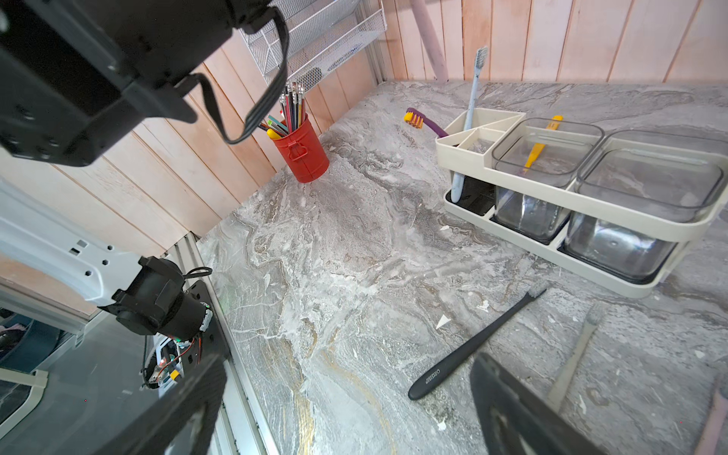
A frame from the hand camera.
(1) How much approach distance remains between the fingertips and the pale blue brush near (469, 118)?
1: 0.282 m
2: 0.177 m
3: 0.110 m
Solution: 1
(2) How much approach distance remains between the fingertips and the holder near (443, 151)?
1: 0.527 m
2: 0.265 m
3: 0.134 m
Solution: 2
(3) Using the camera on my hand, how far up or down is the pale blue brush near (469, 118) from where I point?
1: up by 0.057 m
2: down by 0.057 m
Solution: 1
(4) For the holder near (443, 151), give the up-or-down offset from the gripper's boresight in the wrist image.
1: up by 0.022 m
2: down by 0.022 m
Solution: 1
